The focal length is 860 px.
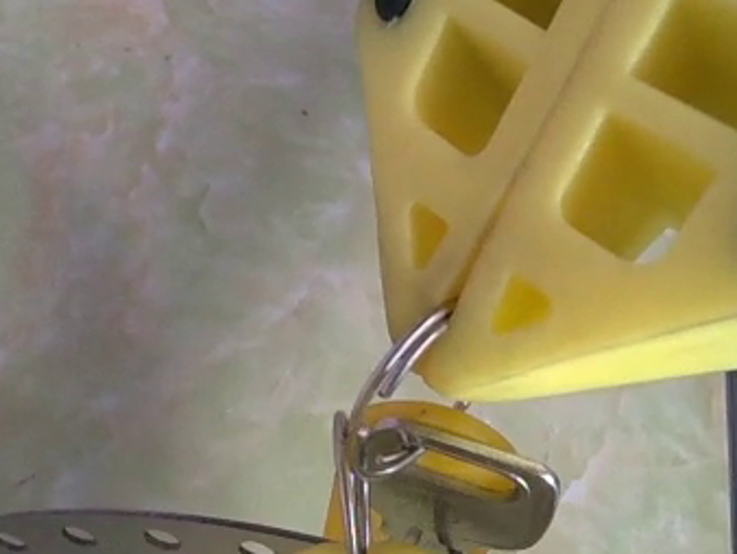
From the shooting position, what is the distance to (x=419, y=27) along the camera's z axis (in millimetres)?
81

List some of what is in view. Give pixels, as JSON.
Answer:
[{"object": "keyring", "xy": [391, 369]}]

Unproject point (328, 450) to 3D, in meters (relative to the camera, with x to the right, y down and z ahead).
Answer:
(-0.013, 0.056, 0.278)

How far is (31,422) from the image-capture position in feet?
0.868

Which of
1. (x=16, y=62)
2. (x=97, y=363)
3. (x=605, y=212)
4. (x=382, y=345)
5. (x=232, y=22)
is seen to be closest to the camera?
(x=605, y=212)

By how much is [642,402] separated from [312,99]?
19.9 cm

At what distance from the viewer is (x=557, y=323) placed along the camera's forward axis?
0.250ft

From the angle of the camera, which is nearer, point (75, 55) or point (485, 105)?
point (485, 105)

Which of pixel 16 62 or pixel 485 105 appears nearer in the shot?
pixel 485 105

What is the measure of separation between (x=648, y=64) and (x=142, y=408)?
23.4cm

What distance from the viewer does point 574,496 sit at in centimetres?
28.4

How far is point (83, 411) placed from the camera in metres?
0.270

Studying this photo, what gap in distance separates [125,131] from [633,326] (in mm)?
322

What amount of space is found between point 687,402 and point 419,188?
10.63 inches

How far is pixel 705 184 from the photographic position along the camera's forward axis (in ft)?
0.227

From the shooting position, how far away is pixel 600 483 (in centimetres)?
28.9

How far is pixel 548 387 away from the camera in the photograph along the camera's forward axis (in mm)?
84

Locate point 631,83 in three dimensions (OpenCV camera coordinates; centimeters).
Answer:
(2.1, -1.6, 7.0)
